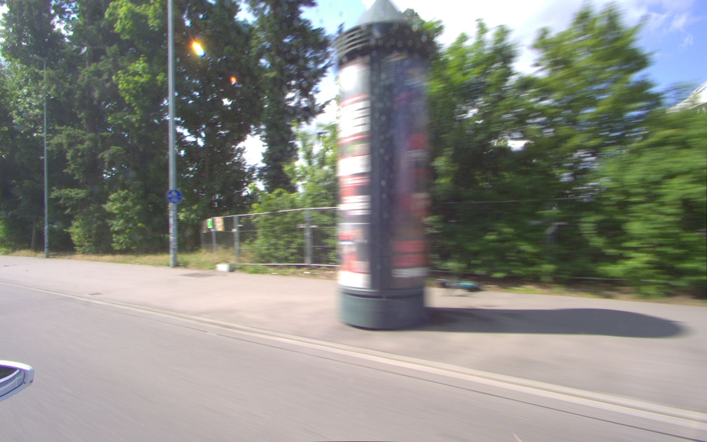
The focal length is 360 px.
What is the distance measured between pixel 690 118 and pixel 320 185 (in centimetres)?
993

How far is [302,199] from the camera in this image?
13.5 m

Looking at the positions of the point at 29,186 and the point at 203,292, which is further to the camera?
the point at 29,186

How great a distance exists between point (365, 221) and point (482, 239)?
4.55 m

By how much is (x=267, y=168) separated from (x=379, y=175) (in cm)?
1300

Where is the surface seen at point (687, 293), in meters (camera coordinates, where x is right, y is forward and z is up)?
(6.74, 7.30, -1.28)

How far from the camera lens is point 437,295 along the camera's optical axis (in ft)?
26.8

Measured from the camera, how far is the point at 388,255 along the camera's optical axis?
539 centimetres

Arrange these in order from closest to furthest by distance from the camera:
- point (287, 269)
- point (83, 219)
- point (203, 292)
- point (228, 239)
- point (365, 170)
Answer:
point (365, 170), point (203, 292), point (287, 269), point (228, 239), point (83, 219)

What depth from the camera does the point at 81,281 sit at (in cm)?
1133

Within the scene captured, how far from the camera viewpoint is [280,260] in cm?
1321

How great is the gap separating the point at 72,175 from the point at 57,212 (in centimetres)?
412

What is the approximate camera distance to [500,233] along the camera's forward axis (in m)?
9.15

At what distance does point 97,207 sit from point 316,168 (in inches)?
643

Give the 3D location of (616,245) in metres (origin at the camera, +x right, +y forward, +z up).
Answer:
(5.83, 8.01, -0.38)

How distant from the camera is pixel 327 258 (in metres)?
12.3

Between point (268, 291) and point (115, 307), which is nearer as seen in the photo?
point (115, 307)

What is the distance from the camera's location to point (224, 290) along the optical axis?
371 inches

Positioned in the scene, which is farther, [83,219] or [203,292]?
[83,219]

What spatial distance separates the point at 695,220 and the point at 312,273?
938 centimetres

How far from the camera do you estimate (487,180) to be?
34.2ft

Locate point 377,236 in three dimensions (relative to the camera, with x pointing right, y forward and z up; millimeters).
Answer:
(347, 5361, -121)

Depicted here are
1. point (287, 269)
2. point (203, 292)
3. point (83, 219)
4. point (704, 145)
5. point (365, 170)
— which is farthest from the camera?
point (83, 219)
